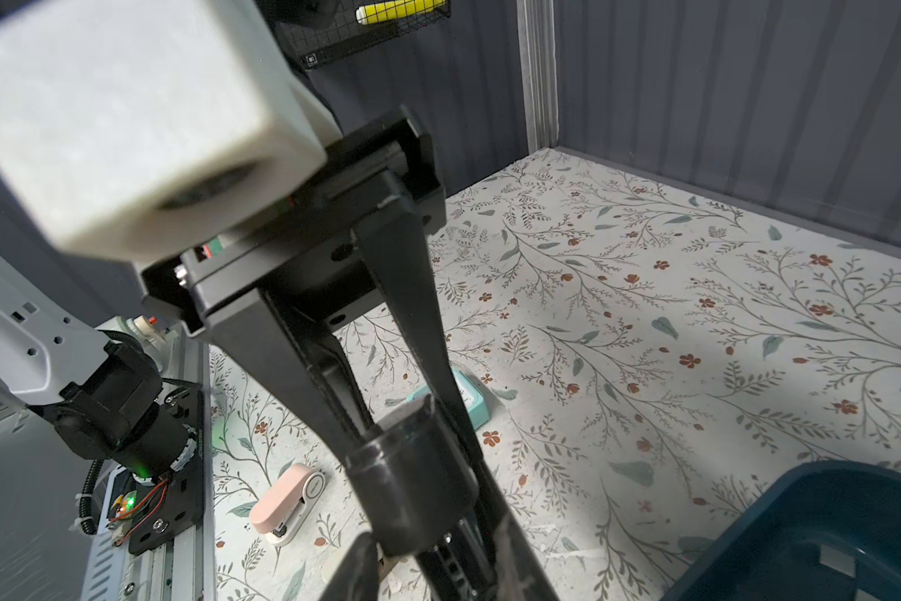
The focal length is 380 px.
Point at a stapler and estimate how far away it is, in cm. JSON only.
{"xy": [278, 514], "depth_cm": 33.3}
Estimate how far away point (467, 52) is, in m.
0.674
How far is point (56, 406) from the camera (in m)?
0.335
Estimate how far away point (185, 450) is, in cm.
43.2
